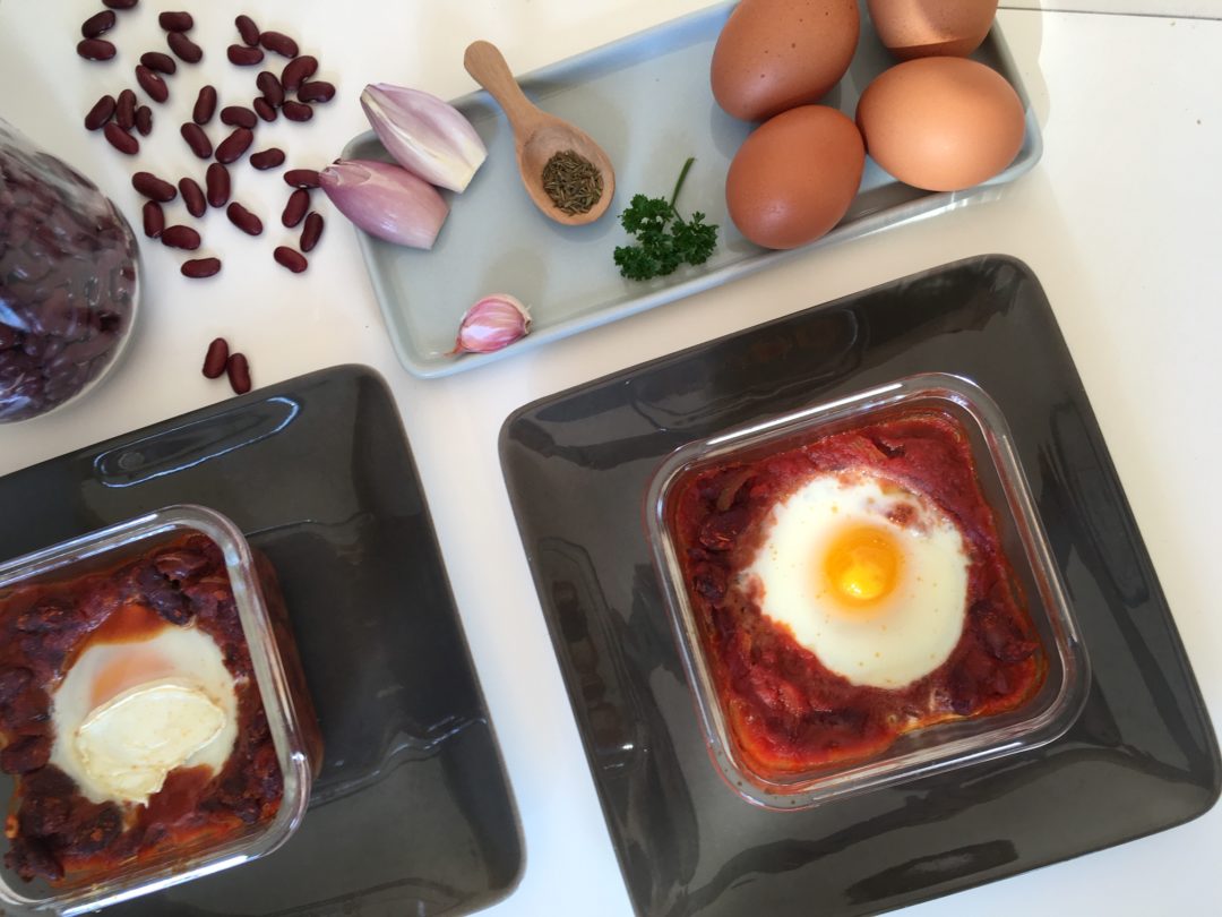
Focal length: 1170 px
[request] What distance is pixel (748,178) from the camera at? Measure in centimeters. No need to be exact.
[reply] Roughly 39 centimeters from the viewpoint.
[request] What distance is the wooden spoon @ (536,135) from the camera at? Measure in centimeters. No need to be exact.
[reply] Roughly 42 centimeters from the viewpoint.
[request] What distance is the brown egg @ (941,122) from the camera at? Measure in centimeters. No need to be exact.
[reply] Roughly 38 centimeters from the viewpoint.
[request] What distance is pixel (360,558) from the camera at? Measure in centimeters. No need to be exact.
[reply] Roughly 42 centimeters from the viewpoint.
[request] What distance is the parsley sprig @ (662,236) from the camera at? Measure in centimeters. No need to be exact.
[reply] Roughly 41 centimeters from the viewpoint.
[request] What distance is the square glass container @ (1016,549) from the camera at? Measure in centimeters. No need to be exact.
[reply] Roughly 39 centimeters from the viewpoint.
